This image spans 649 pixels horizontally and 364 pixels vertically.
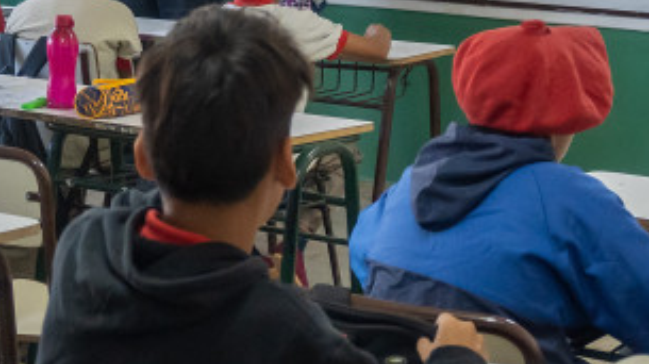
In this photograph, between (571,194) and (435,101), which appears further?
(435,101)

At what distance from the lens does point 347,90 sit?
6.37 meters

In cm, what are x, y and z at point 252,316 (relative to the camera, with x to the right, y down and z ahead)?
(-7, 12, 147)

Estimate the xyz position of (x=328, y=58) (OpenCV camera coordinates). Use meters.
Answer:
(0.01, -0.36, 4.80)

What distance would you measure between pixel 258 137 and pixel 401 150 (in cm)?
489

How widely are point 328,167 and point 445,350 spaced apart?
2561mm

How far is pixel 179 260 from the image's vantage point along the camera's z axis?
4.88 ft

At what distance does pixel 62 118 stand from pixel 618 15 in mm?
2779

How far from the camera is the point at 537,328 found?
89.4 inches

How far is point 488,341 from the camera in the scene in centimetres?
209

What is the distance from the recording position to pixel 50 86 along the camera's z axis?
152 inches

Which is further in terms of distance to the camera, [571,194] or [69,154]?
[69,154]

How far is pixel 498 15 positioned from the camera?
6.11m

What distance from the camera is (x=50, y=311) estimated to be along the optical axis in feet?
5.28

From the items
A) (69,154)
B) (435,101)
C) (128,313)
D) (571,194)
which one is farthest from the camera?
(435,101)

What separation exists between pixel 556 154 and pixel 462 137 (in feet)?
0.47

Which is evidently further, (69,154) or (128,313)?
(69,154)

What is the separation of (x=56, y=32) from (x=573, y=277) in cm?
201

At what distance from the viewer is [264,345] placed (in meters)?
1.46

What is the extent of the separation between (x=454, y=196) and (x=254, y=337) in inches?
33.8

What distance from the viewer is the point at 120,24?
4411 millimetres

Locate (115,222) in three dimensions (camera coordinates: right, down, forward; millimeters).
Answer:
(-201, 39, 1557)

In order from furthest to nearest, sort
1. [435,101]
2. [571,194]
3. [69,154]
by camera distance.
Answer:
[435,101] → [69,154] → [571,194]
